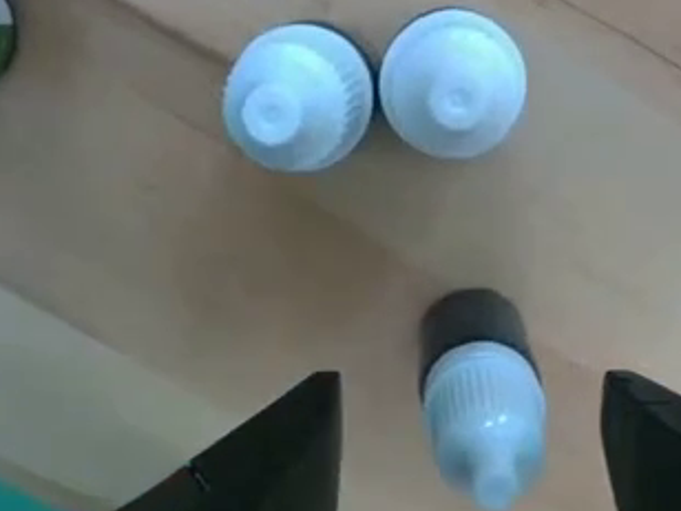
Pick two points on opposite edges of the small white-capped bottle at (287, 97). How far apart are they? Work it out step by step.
Physical size: about 1.7 cm
Endpoints: (224, 97), (372, 97)
Size in the image = 372 - 224 = 148 px
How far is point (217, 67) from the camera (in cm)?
11.6
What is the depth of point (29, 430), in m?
0.138
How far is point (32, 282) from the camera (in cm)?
12.9
